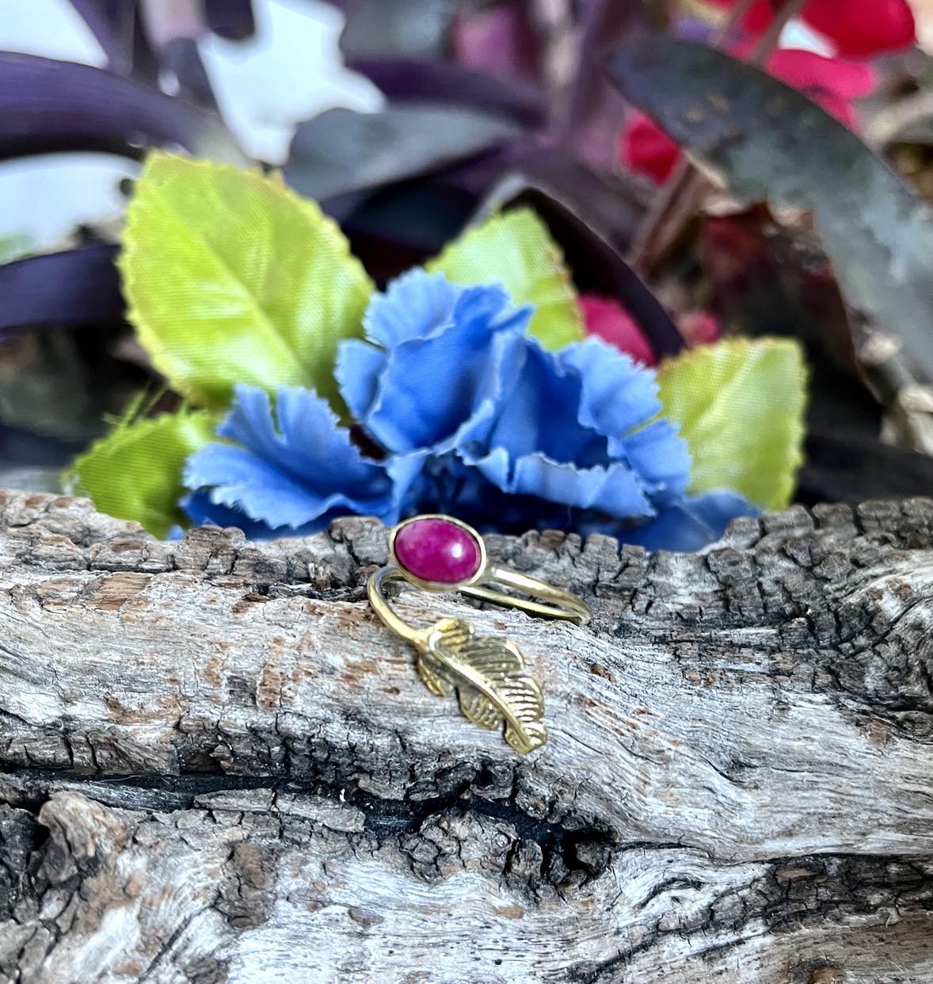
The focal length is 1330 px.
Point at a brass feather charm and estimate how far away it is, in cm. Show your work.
Location: (484, 681)
Edge pixels: (429, 631), (546, 738)
Span in the image = sqrt((546 - 429)**2 + (738 - 631)**2) = 159 px
Physical span ~ 1.4 cm
Depth = focal length * physical span / span in the image = 1330 * 1.4 / 159 = 11.7 cm
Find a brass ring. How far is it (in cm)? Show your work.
Location: (455, 638)
Edge pixels: (410, 520), (540, 746)
Span in the image = sqrt((540 - 410)**2 + (746 - 520)**2) = 261 px
Physical span ~ 2.3 cm
Depth = focal length * physical span / span in the image = 1330 * 2.3 / 261 = 11.7 cm
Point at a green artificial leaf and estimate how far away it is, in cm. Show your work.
Location: (236, 281)
Edge pixels: (136, 189), (337, 395)
Span in the image = sqrt((337 - 136)**2 + (395 - 189)**2) = 288 px
Physical span ~ 3.1 cm
Depth = focal length * physical span / span in the image = 1330 * 3.1 / 288 = 14.3 cm
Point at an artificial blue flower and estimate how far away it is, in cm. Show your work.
Location: (461, 431)
Edge pixels: (220, 427), (748, 506)
Span in the image = sqrt((748 - 220)**2 + (506 - 427)**2) = 534 px
Physical span ~ 5.5 cm
Depth = focal length * physical span / span in the image = 1330 * 5.5 / 534 = 13.7 cm
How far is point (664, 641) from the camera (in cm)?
12.4
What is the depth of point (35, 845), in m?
0.11
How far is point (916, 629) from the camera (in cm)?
12.0
